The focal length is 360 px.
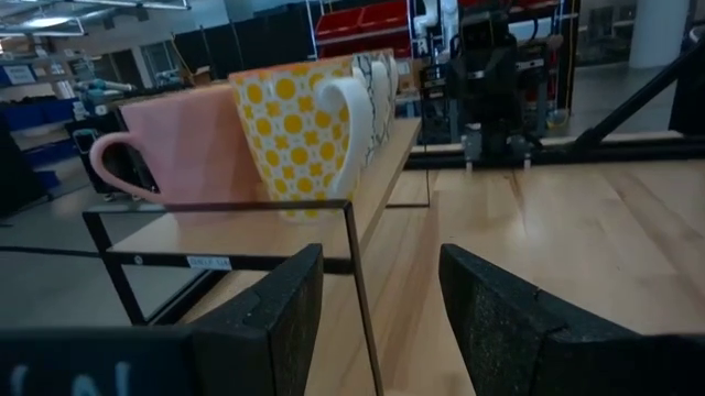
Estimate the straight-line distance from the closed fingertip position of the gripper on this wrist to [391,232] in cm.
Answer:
42.4

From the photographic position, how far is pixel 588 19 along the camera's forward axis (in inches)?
164.24

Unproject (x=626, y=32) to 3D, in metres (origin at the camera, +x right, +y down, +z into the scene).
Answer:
(3.168, -1.976, 4.120)

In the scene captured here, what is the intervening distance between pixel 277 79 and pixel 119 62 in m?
5.504

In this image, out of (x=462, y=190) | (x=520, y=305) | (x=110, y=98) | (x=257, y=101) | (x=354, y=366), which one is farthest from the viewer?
(x=110, y=98)

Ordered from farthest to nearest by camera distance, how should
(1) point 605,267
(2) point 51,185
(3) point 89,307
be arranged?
(2) point 51,185 → (3) point 89,307 → (1) point 605,267

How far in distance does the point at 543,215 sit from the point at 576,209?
1.89 inches

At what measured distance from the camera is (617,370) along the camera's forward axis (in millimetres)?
45

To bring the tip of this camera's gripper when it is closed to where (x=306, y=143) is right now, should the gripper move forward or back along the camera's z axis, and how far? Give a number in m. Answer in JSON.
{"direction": "forward", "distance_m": 0.122}

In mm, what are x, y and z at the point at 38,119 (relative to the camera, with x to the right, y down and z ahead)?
(-3934, -1020, 4381)

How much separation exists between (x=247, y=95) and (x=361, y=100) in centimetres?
7.7

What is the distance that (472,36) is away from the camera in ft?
1.772

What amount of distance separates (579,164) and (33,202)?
5.377m

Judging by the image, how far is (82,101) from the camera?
11.631ft

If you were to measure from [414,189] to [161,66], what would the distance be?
16.771 ft

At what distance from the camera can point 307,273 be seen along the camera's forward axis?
0.084m

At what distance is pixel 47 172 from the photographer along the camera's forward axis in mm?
4331

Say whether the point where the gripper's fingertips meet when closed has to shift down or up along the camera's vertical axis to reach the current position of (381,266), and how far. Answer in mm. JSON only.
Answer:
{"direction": "down", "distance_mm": 64}

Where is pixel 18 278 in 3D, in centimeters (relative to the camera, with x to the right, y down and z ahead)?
(-237.7, 54.8, 249.4)

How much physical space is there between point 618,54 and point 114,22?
6.242 m

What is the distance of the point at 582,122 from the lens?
3.335 meters

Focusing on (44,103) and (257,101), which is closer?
(257,101)

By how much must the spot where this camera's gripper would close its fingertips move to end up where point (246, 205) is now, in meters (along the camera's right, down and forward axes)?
(-0.078, -0.017, 0.112)

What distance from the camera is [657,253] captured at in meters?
0.391

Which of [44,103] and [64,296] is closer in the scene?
[64,296]

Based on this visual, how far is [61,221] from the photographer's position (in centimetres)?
349.0

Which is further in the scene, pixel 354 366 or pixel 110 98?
pixel 110 98
